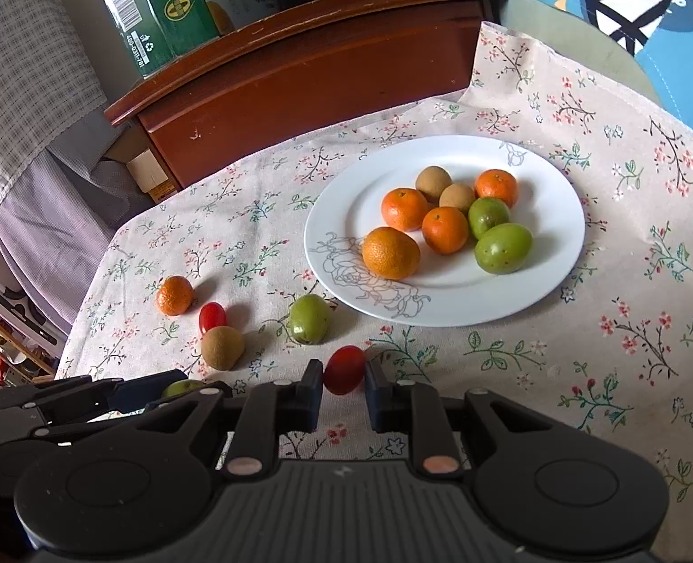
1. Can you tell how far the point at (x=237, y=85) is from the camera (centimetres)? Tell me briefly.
The distance between the lens and the point at (x=237, y=85) is 32.2 centimetres.
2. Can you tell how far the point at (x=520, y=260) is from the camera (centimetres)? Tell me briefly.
The distance between the lens and the point at (x=520, y=260) is 16.9 centimetres.
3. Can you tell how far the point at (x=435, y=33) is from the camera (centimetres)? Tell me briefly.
The distance between the lens and the point at (x=435, y=33) is 29.0 centimetres.
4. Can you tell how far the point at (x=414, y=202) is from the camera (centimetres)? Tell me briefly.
The distance between the lens and the point at (x=414, y=202) is 22.0 centimetres.
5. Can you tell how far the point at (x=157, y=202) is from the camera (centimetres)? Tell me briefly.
The distance between the lens and the point at (x=157, y=202) is 57.3 centimetres.
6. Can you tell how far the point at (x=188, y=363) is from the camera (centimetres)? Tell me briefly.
The distance between the lens and the point at (x=188, y=363) is 22.3 centimetres.
